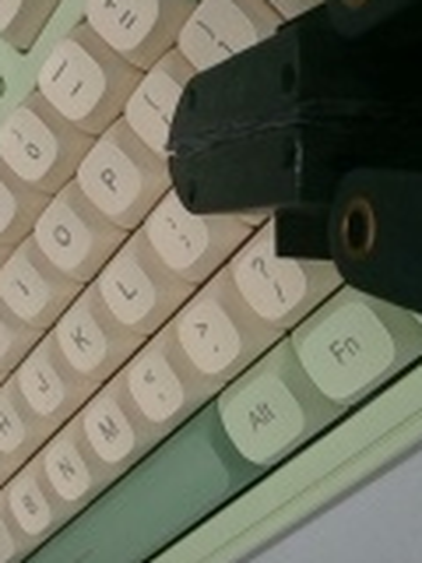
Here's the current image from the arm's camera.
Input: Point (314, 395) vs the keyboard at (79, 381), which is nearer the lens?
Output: Point (314, 395).
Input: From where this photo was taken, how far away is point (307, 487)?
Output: 6.1 inches.
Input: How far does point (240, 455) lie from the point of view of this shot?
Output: 6.2 inches.
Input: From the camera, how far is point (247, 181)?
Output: 3.3 inches.
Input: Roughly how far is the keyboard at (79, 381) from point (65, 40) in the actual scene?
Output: 3.0 inches.
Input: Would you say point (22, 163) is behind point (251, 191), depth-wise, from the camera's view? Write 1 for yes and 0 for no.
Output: 1
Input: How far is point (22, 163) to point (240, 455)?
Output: 3.0 inches.
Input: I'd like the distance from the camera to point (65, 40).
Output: 5.9 inches.
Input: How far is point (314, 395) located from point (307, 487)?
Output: 0.9 inches.
